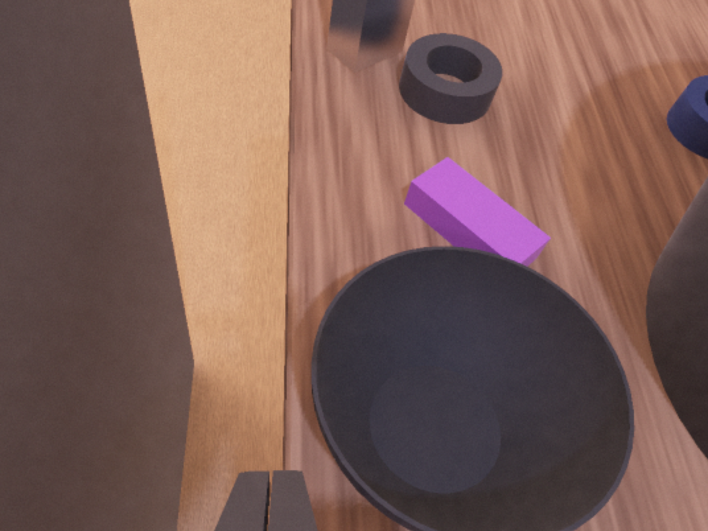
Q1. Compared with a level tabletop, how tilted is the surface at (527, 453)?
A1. approximately 49 degrees

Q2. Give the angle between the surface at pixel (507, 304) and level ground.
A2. approximately 67 degrees

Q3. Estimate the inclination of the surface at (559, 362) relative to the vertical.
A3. approximately 27 degrees

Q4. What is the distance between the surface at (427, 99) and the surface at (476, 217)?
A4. approximately 8.8 cm

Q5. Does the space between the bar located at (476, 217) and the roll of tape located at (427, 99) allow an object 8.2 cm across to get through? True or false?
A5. false

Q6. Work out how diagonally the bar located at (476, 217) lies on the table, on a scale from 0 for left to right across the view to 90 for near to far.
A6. approximately 46 degrees

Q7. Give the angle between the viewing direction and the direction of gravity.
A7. approximately 37 degrees

